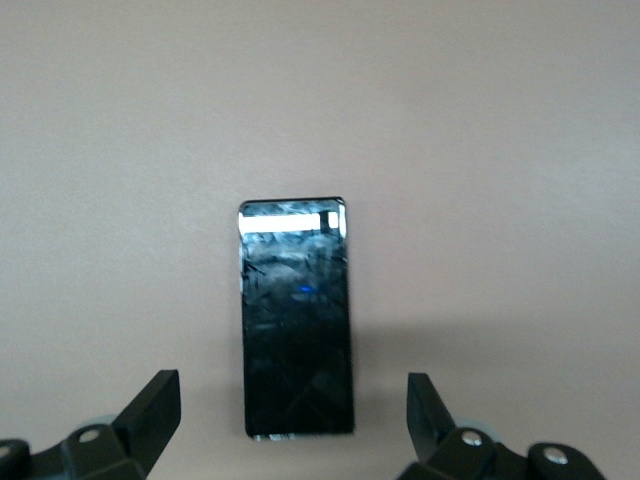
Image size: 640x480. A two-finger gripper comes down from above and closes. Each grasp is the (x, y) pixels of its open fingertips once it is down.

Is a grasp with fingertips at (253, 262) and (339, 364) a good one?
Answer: No

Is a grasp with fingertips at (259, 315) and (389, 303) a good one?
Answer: No

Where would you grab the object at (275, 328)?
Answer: [[229, 316], [362, 310]]

